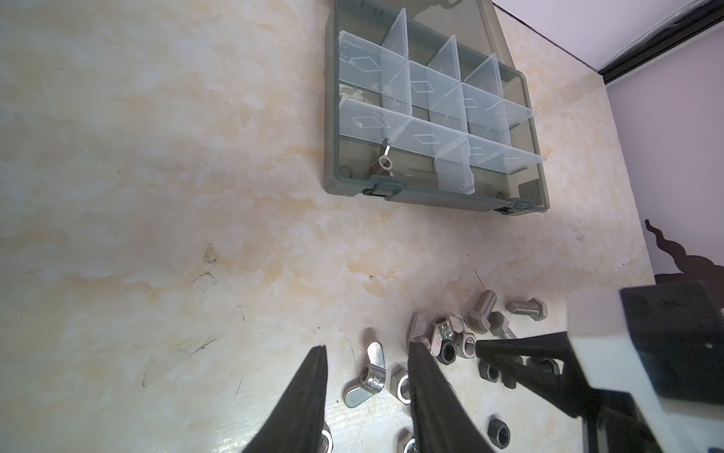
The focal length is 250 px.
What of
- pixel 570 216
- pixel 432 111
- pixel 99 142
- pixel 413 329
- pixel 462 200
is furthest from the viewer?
pixel 570 216

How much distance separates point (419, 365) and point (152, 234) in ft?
0.681

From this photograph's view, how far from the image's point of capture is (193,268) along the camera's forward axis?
194mm

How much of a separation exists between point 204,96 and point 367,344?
0.840 ft

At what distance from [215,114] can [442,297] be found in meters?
0.287

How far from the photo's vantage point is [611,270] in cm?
46.4

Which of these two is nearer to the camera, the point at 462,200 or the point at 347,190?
the point at 347,190

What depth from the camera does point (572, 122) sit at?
0.520 metres

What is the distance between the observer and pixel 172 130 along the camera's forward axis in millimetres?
206

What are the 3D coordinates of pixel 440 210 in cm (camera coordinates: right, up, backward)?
(9.4, 0.7, -31.4)

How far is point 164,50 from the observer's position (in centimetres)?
21.6

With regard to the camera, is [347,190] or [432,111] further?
[432,111]

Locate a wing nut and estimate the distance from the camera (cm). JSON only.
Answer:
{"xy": [384, 161], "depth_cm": 27.2}

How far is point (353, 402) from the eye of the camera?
0.222 meters

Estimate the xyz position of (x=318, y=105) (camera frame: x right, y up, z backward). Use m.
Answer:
(-0.049, 0.109, -0.269)

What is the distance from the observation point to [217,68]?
232 mm

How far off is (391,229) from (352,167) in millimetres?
77

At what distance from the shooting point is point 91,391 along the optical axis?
0.520ft
